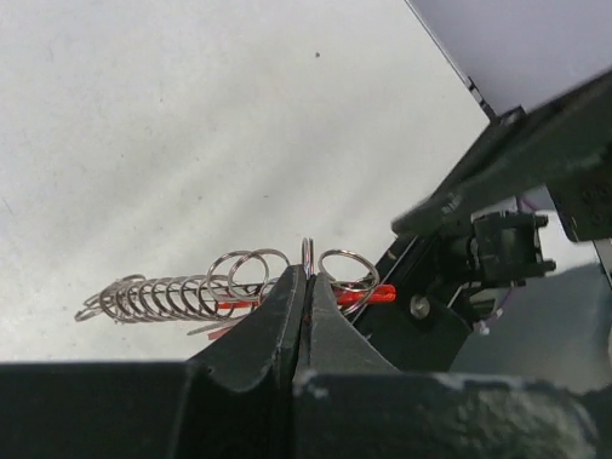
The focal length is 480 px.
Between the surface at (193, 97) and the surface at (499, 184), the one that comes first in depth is the surface at (499, 184).
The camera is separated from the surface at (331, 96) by 58 cm.
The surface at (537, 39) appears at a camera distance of 66 cm.
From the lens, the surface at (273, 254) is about 51 cm away.
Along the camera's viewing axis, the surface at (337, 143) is 57 cm out.
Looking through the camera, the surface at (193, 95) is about 50 cm away.
